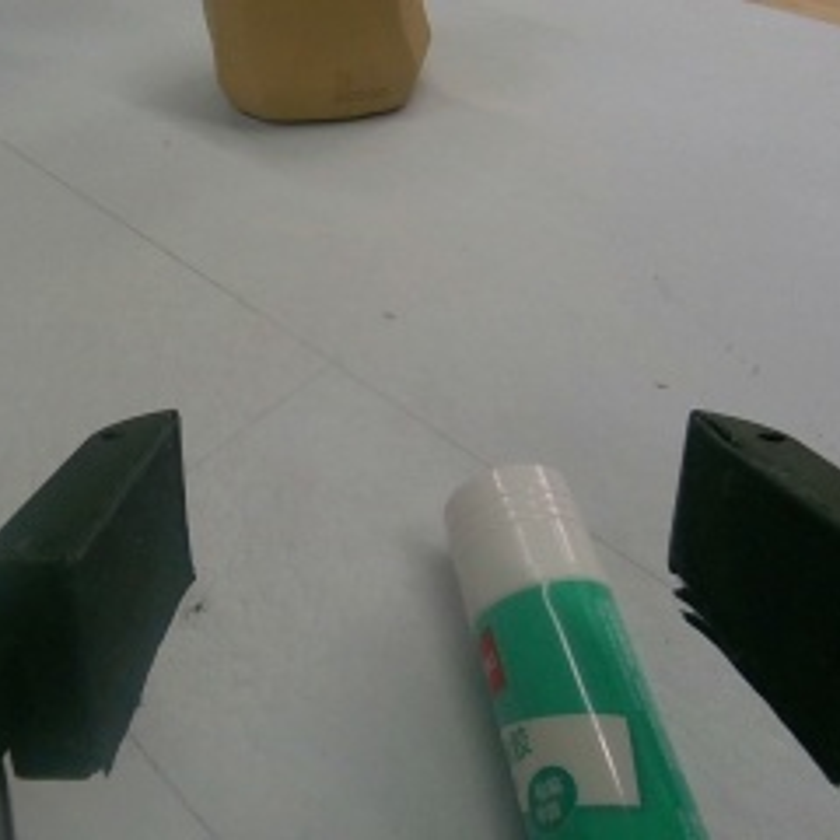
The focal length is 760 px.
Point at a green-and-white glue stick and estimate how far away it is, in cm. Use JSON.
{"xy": [558, 677], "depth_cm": 11.9}
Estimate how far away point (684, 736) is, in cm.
13.7
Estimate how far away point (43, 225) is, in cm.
24.6
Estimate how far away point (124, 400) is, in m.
0.19
